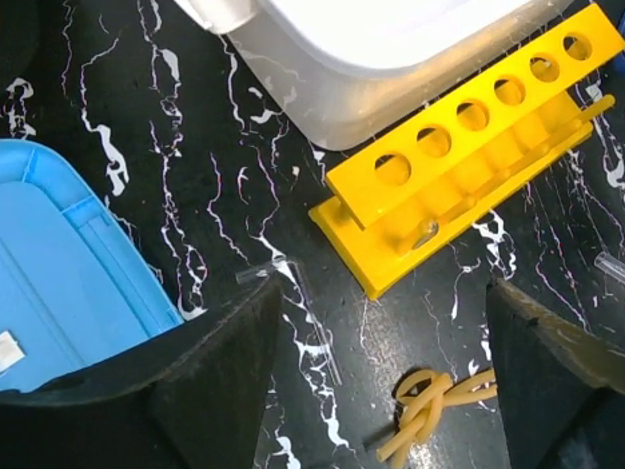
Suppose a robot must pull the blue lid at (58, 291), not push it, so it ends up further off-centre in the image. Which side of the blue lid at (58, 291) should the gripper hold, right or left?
Left.

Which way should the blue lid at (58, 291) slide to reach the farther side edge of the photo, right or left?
Right.

